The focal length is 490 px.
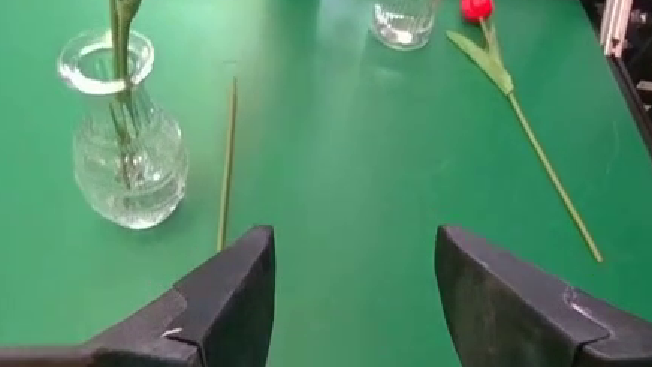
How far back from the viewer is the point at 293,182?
38.7 centimetres

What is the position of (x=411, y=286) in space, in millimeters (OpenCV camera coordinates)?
(61, 73, 350)

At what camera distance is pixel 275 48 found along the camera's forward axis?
1.566ft

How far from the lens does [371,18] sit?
0.53 metres

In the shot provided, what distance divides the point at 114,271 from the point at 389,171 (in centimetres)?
22.4

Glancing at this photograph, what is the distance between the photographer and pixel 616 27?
22.17 inches

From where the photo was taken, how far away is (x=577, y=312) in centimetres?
6.7

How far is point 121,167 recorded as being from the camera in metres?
0.29

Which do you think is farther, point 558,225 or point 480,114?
point 480,114

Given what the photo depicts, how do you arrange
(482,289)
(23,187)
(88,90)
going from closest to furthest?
(482,289), (88,90), (23,187)

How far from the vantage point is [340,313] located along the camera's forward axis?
0.33m

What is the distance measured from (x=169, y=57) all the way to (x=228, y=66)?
55mm

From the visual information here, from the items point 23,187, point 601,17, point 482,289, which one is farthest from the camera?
point 601,17

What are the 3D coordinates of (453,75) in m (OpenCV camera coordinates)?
(0.130, -0.110, 0.495)

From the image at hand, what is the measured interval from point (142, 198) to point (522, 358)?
280mm

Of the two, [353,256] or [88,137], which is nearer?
[88,137]

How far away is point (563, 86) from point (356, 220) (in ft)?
0.97

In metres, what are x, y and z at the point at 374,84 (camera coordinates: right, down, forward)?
(0.047, -0.096, 0.469)

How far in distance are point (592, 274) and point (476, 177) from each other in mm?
114

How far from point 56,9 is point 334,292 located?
388 millimetres

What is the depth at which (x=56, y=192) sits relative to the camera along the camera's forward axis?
0.35 m

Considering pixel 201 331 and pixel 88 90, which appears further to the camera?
pixel 88 90

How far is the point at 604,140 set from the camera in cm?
47.2
